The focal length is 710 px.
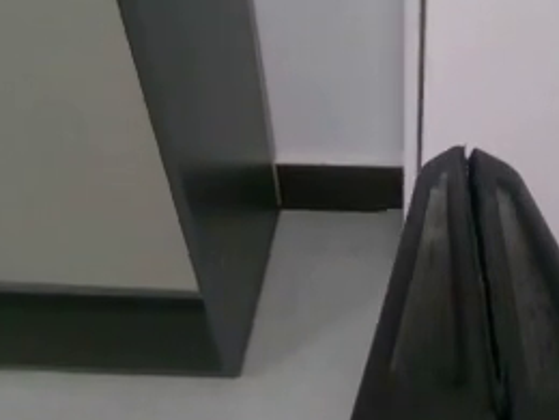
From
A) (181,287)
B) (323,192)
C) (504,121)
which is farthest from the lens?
(323,192)

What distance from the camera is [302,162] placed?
0.787 meters

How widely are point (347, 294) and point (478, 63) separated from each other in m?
0.375

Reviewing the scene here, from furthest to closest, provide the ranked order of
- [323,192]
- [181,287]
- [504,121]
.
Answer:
[323,192] → [181,287] → [504,121]

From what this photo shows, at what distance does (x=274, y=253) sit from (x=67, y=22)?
0.402 metres

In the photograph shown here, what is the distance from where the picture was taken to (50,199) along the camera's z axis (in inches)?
21.18

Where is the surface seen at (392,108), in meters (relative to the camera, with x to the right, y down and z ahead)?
(0.118, -0.105, 0.723)

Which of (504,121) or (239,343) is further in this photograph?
(239,343)

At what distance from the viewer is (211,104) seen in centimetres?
56.9

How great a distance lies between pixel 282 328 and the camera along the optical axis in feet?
2.326

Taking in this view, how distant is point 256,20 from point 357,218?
25.4cm

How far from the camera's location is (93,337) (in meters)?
0.700

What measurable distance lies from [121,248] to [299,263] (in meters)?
0.252

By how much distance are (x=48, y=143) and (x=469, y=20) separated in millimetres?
290

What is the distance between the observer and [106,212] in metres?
0.540

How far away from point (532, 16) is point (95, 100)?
27.4 centimetres

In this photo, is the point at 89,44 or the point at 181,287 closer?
the point at 89,44

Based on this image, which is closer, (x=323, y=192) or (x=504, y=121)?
(x=504, y=121)

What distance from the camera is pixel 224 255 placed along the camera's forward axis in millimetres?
624

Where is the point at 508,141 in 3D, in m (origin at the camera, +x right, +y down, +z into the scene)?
(0.146, -0.044, 0.432)

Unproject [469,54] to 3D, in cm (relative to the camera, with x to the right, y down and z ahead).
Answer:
(11.1, -9.1, 39.9)

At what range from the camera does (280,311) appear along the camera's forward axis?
726 millimetres

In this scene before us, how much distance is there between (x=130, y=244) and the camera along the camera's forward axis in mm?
560
